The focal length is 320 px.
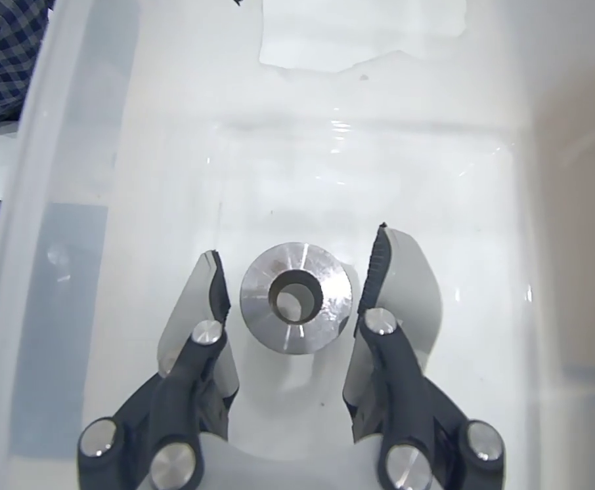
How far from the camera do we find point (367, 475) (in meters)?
0.055

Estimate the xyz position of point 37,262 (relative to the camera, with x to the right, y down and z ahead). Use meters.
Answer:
(-0.053, 0.003, 0.063)

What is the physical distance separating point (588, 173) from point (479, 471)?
0.453 ft

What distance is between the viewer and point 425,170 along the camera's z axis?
0.169 meters

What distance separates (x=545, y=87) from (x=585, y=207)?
6.1 centimetres

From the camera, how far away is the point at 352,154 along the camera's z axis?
6.71 inches

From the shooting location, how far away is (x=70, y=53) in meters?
0.071

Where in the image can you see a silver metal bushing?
(296, 300)

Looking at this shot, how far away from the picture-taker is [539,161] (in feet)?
0.522

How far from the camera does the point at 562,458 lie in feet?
0.437

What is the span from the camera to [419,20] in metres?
0.114

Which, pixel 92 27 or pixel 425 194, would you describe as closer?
pixel 92 27

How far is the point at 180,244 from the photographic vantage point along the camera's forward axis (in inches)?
6.27

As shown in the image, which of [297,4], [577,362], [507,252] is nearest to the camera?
[297,4]

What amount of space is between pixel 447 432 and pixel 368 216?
111mm

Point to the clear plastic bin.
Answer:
(47, 136)

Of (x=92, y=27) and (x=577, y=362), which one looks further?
(x=577, y=362)

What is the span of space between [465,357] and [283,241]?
4.26 inches

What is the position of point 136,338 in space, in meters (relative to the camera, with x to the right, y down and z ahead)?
(-0.079, 0.045, 0.149)
